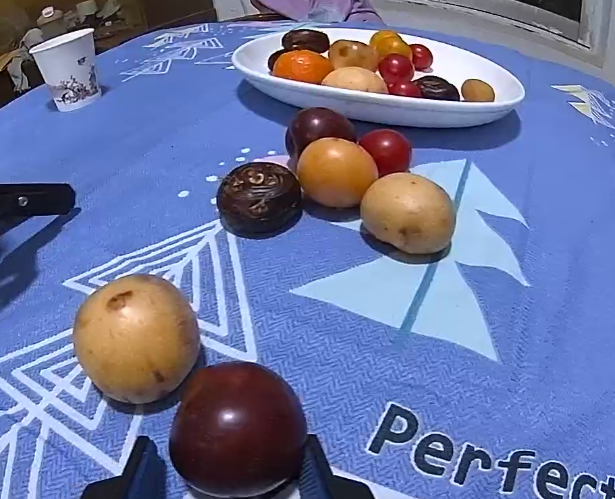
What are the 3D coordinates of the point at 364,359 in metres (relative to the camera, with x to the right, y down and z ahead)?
(0.021, 0.039, 0.147)

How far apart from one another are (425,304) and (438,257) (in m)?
0.03

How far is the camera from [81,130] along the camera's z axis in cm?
33.3

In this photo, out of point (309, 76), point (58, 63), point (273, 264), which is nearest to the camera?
point (273, 264)

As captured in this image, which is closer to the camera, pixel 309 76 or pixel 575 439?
pixel 575 439

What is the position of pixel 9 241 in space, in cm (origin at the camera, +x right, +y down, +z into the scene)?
(-17.9, -1.4, 20.9)

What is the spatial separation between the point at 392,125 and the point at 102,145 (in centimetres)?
22.2

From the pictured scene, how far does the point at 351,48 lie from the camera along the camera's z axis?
0.34 metres

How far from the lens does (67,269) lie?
0.19m

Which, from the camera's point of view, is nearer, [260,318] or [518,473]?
[518,473]

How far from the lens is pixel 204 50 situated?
0.52 meters

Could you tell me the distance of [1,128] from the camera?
1.217 ft

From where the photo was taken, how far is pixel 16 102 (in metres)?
0.43

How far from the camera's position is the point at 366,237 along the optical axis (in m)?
0.20

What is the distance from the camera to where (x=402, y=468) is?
11.5cm

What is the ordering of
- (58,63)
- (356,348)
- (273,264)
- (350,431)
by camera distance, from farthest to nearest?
(58,63), (273,264), (356,348), (350,431)

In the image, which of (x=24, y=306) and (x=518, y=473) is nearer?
(x=518, y=473)

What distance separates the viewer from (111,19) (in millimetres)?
1279

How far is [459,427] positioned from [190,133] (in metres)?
0.26

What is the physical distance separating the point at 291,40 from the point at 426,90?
0.13m

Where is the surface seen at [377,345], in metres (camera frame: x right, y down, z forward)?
(0.027, 0.035, 0.152)

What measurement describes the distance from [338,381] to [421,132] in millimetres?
218

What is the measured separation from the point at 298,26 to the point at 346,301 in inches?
21.97
